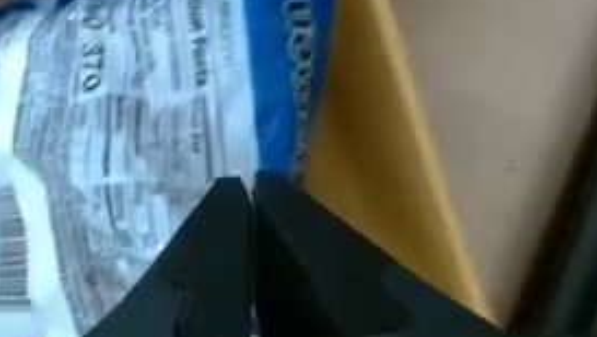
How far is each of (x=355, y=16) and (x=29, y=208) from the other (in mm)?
89

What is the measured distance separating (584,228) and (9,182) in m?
0.17

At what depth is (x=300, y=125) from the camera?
0.15 m

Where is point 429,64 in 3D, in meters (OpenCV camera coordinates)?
(0.040, -0.033, 0.233)

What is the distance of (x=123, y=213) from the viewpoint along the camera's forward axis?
0.15 meters

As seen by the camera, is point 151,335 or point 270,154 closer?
point 151,335

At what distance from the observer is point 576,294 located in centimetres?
23.3

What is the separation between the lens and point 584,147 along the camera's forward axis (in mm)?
237

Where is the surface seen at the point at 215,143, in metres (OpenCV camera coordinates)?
(-0.018, -0.005, 0.149)

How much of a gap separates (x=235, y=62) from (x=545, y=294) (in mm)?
137

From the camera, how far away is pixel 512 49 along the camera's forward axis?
0.23 metres

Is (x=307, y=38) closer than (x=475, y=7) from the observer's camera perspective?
Yes

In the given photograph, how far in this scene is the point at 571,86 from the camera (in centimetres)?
23.5

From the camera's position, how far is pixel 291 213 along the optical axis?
96 mm

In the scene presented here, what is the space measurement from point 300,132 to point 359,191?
0.07 m

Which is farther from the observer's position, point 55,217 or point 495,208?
point 495,208

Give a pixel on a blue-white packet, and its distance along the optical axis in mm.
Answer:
[116, 178], 154 mm

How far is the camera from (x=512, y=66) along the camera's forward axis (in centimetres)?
23.4
